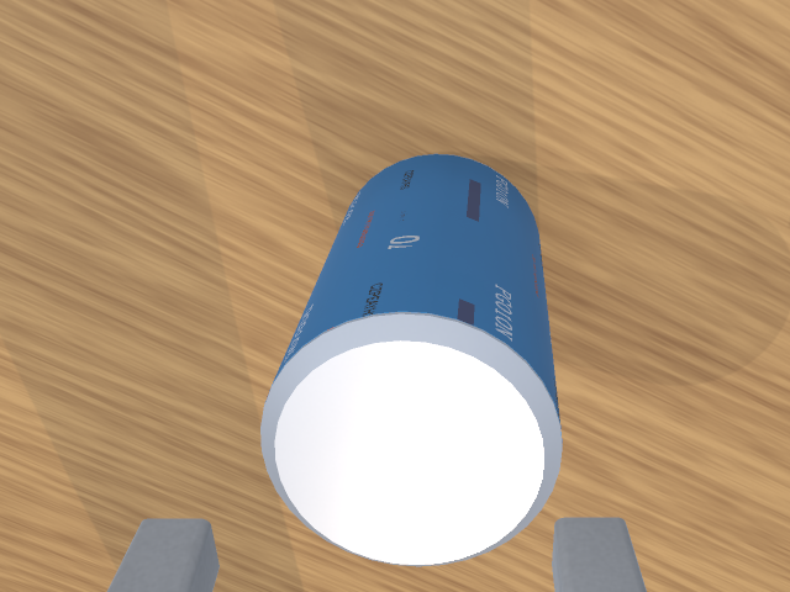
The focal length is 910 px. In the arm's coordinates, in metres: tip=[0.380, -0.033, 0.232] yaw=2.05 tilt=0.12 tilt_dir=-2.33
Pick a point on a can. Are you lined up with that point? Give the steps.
Can: at (421, 373)
Where the gripper would land: (451, 138)
Error right in the picture ~ 0.000 m
Error up in the picture ~ -0.015 m
Picture right, in the arm's axes = (cos(yaw), sin(yaw)) = (cos(2.05), sin(2.05)) = (-0.461, 0.887)
Picture up, in the arm's axes = (-sin(yaw), cos(yaw)) = (-0.887, -0.461)
Move = error right * picture right + error up * picture up = 0.000 * (-0.461, 0.887) + (-0.015) * (-0.887, -0.461) = (0.013, 0.007) m
Goal = tip + move = (0.380, -0.033) + (0.013, 0.007) = (0.393, -0.026) m
Distance to move = sqrt(0.013**2 + 0.007**2) = 0.015 m
Lined up (within 0.02 m)? 0.015 < 0.02, so yes
